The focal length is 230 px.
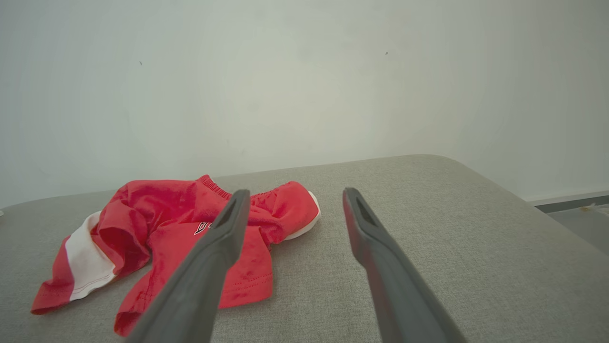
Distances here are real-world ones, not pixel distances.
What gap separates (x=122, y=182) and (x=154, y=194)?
19.30 inches

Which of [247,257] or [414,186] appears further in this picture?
[414,186]

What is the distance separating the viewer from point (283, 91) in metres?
0.567

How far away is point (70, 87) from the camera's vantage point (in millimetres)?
544

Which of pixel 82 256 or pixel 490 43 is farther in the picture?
pixel 490 43

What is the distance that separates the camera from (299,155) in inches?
25.05

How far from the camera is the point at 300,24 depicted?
0.509 m

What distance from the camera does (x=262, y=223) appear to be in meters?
0.235

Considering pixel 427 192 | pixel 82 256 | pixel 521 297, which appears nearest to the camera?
pixel 521 297

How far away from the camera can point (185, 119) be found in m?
0.588

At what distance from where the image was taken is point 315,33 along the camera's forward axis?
0.516 meters

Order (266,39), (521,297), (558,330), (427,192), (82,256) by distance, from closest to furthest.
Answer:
(558,330)
(521,297)
(82,256)
(427,192)
(266,39)

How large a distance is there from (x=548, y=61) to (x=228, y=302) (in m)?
0.847

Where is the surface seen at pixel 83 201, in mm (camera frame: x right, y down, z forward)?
(-424, 21, 429)

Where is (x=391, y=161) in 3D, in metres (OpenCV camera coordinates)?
(0.172, -0.057, 0.474)

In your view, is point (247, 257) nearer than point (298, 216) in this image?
Yes

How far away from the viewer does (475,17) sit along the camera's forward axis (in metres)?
0.504

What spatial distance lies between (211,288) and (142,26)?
67.1cm

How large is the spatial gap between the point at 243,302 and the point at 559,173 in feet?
3.116

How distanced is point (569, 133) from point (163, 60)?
42.35 inches

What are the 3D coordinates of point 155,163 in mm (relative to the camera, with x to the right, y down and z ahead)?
(-414, -74, 634)

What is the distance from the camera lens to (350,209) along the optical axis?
0.097 metres

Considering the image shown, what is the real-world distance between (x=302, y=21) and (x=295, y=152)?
296 millimetres
